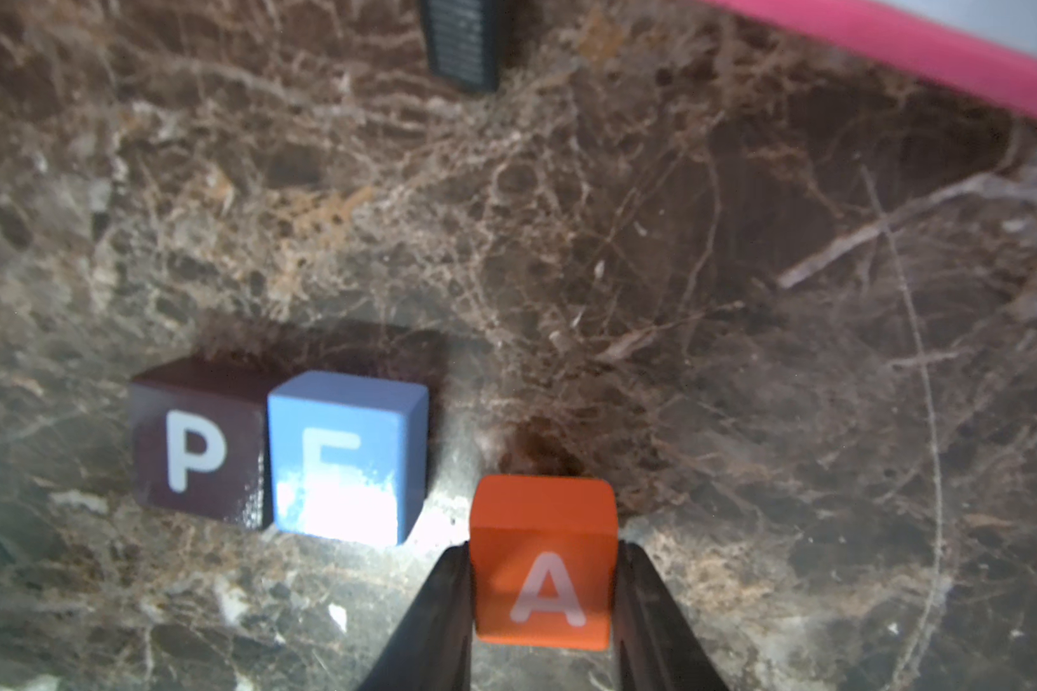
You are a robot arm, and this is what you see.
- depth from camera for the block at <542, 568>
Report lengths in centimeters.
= 8.4
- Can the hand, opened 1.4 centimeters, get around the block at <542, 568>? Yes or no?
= No
